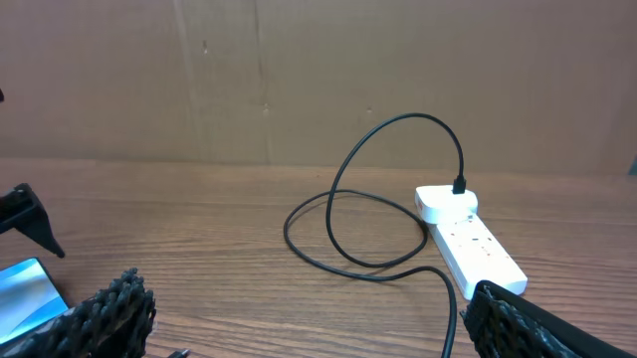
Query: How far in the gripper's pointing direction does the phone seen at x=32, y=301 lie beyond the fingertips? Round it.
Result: Around 16 centimeters forward.
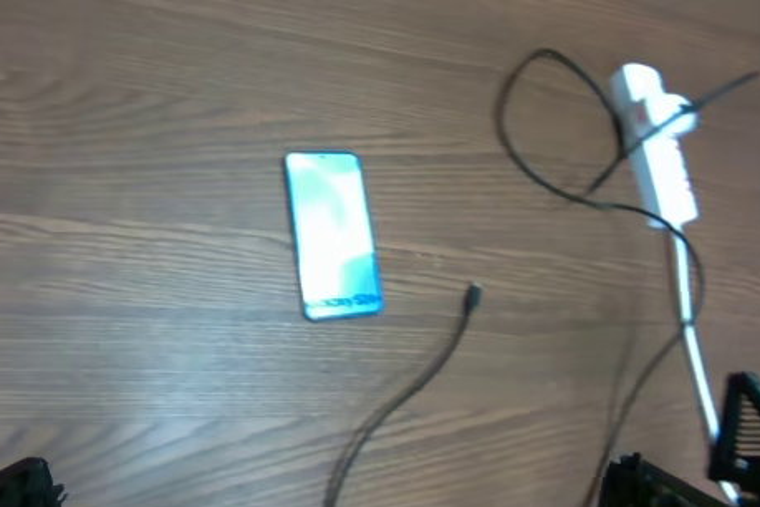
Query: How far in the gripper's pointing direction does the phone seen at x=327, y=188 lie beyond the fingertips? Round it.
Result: Around 42 centimeters forward.
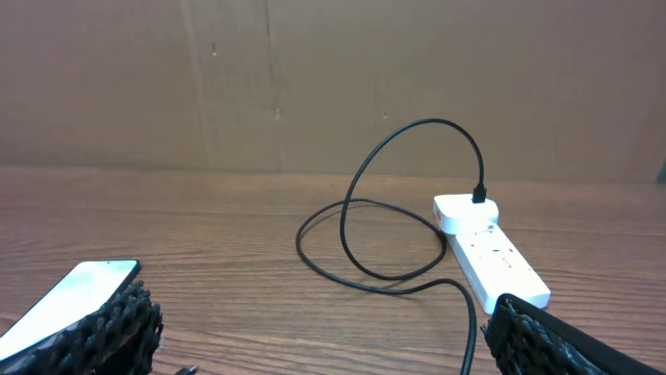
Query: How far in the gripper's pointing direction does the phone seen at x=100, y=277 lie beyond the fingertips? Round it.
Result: Around 22 centimeters forward.
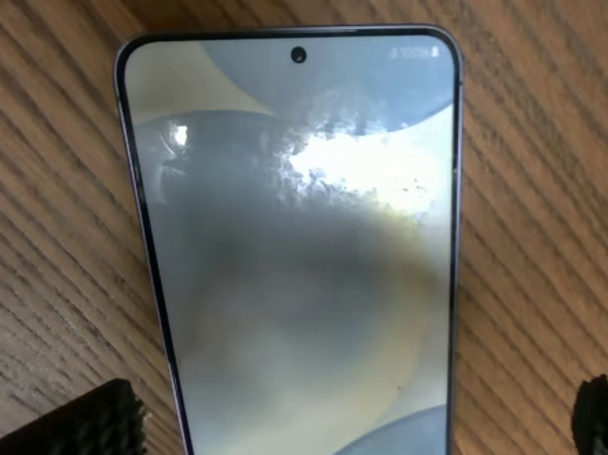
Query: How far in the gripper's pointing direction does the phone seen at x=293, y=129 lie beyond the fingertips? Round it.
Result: Around 4 centimeters forward.
